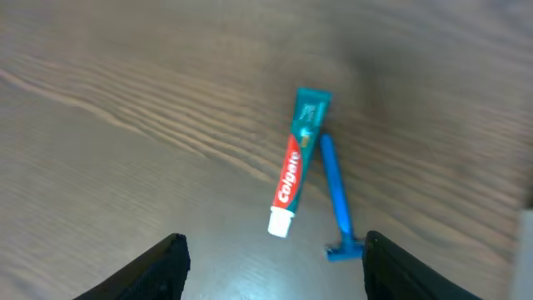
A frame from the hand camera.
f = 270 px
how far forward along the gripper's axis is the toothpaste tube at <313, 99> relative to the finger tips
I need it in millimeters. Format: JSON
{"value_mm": 194}
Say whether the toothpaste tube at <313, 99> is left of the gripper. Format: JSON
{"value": false}
